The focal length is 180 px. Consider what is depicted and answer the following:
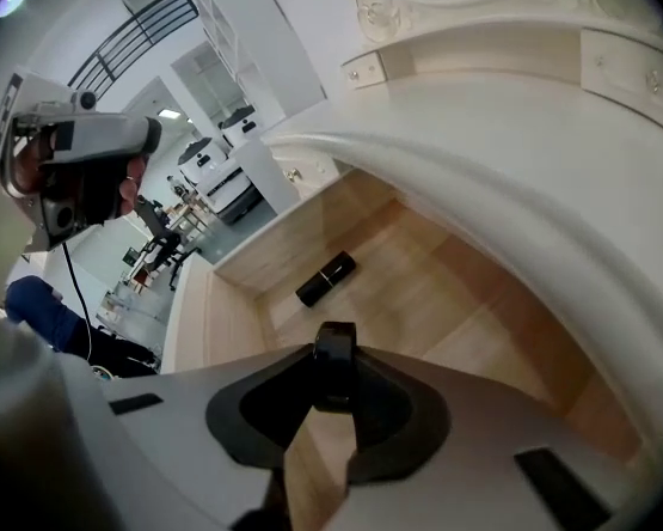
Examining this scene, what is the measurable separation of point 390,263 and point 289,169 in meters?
0.351

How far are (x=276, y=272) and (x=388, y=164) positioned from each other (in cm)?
19.5

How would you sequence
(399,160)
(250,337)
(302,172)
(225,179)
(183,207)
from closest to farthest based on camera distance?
(399,160) → (250,337) → (302,172) → (225,179) → (183,207)

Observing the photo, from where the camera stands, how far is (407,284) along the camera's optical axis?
0.172 metres

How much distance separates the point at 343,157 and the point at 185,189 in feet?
12.760

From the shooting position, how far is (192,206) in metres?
2.680

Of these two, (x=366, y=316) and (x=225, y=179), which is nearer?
(x=366, y=316)

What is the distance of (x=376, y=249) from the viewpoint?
0.210 meters

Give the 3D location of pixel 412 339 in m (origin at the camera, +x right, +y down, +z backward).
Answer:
(0.070, 0.064, -0.144)

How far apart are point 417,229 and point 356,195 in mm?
84

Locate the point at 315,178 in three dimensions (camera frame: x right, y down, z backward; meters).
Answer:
(-0.029, -0.161, -0.317)

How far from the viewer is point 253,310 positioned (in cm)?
23.1

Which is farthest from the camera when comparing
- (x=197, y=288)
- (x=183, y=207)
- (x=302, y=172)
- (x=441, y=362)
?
(x=183, y=207)

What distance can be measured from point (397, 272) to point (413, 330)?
0.206ft

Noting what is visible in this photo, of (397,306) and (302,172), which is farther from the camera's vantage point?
(302,172)

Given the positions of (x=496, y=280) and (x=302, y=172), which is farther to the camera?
(x=302, y=172)

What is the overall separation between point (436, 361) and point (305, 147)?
0.911 ft

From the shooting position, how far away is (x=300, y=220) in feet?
0.681

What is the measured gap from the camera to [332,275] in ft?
0.665

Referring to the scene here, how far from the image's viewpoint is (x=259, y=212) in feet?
6.968

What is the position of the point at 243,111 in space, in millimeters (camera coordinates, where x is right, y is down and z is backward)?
(-1007, -1736, -1561)

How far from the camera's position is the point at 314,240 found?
0.761 ft

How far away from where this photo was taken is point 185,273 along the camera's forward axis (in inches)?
6.62
